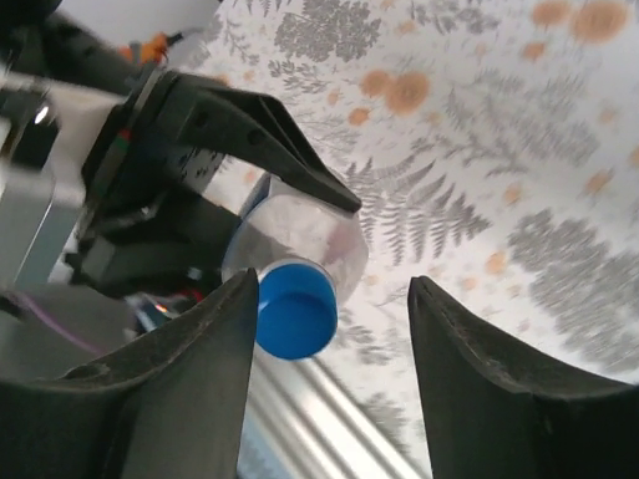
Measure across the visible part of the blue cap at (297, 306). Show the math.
True size ≈ 3.5 cm
Endpoints: (297, 259), (297, 358)
Size in pixels = 358 - 259 = 99 px
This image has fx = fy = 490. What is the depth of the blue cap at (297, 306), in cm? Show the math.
Distance = focal length × true size / size in pixels = 490 × 3.5 / 99 = 17.3 cm
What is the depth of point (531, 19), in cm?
43.6
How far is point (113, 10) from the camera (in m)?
0.673
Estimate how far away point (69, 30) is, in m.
0.223
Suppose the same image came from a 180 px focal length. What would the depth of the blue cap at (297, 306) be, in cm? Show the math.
Distance = focal length × true size / size in pixels = 180 × 3.5 / 99 = 6.4 cm
